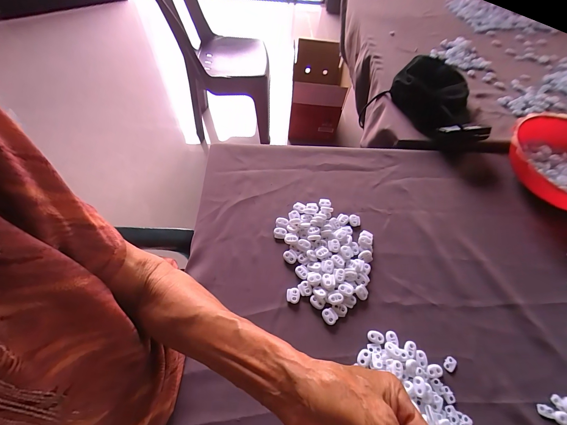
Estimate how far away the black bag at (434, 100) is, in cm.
60.4
